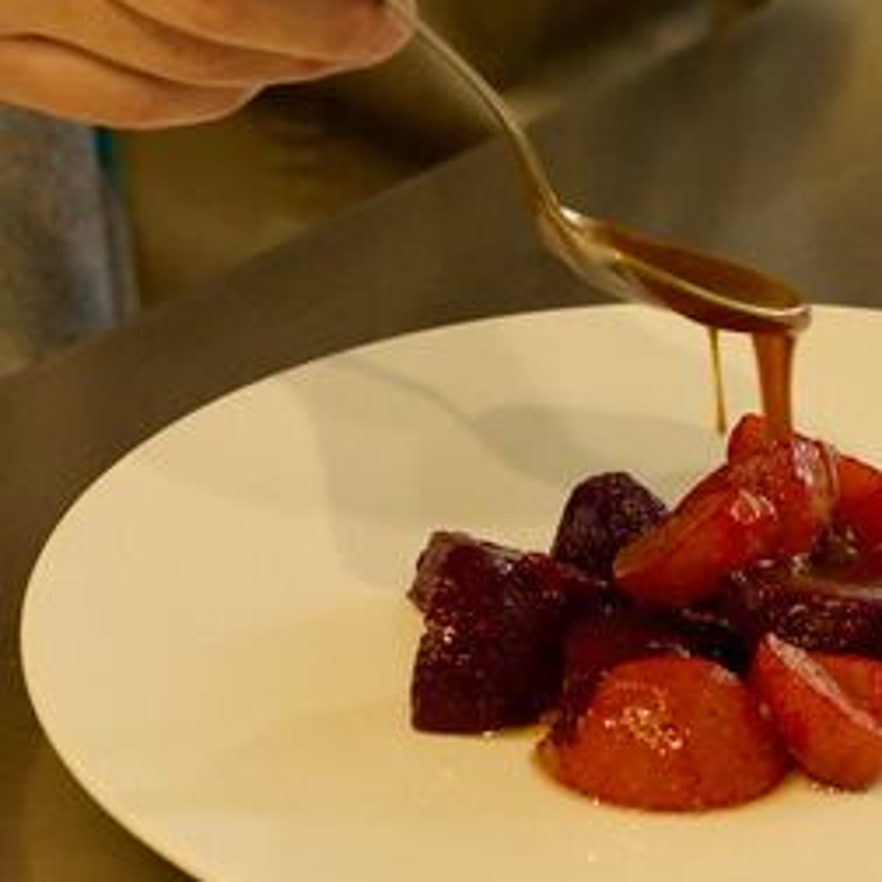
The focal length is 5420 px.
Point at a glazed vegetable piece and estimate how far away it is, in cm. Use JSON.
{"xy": [666, 740], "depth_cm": 102.7}
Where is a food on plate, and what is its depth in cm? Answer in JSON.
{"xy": [747, 631], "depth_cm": 106.9}
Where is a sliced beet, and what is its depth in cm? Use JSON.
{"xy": [813, 610], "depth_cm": 106.3}
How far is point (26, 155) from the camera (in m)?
1.355
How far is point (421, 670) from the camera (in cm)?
105.9
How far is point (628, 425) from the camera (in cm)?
119.1
